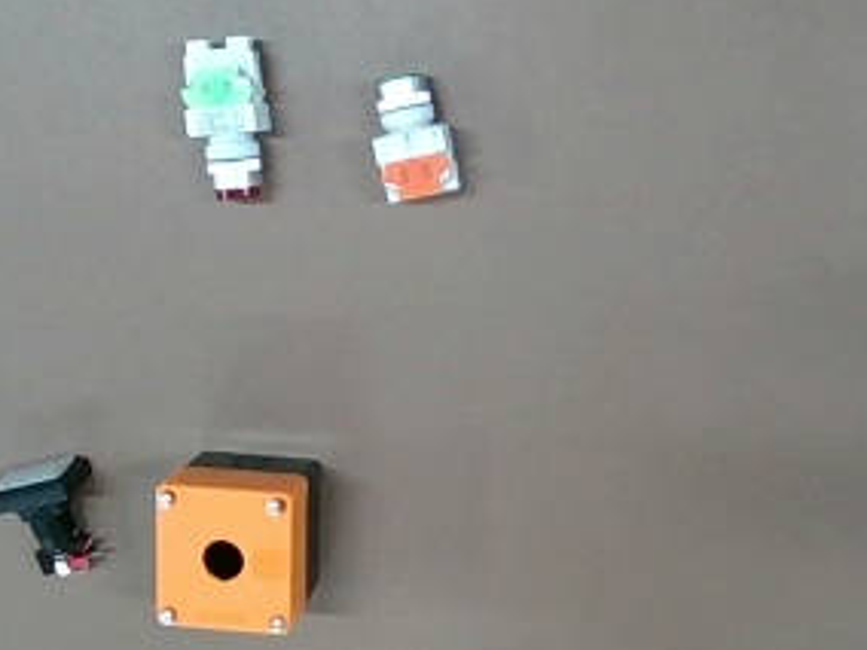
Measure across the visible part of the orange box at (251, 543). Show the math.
Actual size ≈ 8.1 cm
Endpoints: (155, 540), (314, 545)
Size in pixels = sqrt((314 - 155)^2 + (545 - 540)^2) = 159 px
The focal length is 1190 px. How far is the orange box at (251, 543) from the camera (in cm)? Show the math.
Depth = focal length * actual size / size in pixels = 1190 * 8.1 / 159 = 60.6 cm
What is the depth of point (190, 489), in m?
0.603
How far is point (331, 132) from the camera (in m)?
0.629
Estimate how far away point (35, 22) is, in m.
0.631
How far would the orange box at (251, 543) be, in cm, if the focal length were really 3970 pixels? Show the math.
Depth = focal length * actual size / size in pixels = 3970 * 8.1 / 159 = 202.2 cm
